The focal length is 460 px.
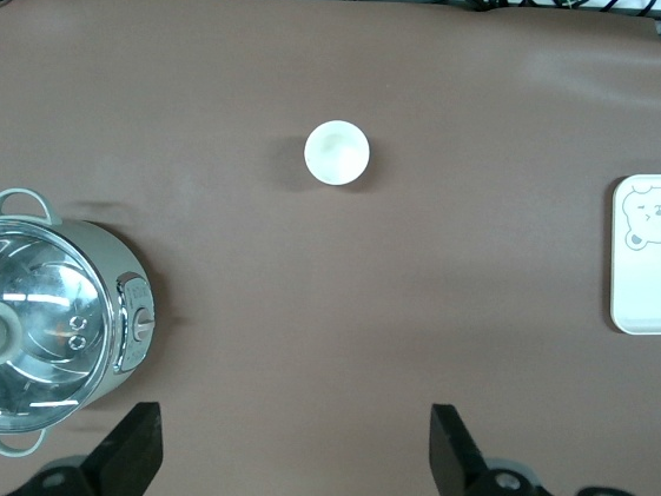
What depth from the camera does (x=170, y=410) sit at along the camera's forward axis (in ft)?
2.09

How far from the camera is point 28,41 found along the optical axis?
626 millimetres

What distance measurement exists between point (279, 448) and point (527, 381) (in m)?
0.36

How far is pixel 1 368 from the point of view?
0.56 m

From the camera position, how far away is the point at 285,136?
2.079 ft

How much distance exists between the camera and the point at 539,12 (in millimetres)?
633

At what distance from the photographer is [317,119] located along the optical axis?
0.63 m

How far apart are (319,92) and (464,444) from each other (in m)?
0.58

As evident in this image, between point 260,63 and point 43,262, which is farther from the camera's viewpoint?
point 260,63

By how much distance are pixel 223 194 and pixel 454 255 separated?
33.2 centimetres

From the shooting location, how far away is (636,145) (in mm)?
637

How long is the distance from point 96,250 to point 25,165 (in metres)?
0.22

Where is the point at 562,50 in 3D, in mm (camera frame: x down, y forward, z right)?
(-273, 634, 320)

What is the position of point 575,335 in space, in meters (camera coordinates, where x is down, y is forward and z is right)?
(0.123, 0.641, 0.345)

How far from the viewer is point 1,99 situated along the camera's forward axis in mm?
627

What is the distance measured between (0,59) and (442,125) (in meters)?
0.62

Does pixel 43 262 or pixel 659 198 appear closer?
pixel 43 262

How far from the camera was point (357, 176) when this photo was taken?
576 mm

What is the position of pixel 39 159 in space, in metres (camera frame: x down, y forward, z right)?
(-0.124, 0.630, -0.407)

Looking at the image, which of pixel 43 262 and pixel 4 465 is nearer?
pixel 43 262

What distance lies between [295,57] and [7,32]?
0.40 m
